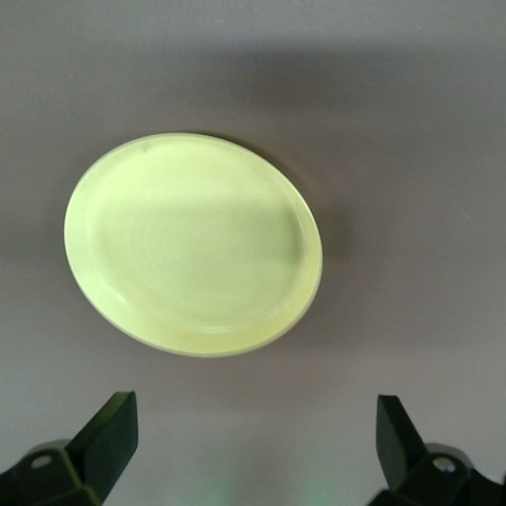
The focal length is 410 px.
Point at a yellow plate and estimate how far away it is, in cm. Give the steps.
Location: (194, 248)
Endpoints: (77, 186), (310, 303)
Span in pixels = √((310 - 77)² + (303 - 186)²) = 261 px
True span ≈ 18.8 cm
Distance = focal length · true span / span in pixels = 410 · 18.8 / 261 = 29.5 cm
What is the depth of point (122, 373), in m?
0.379
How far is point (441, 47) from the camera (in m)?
0.243
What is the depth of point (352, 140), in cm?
27.0
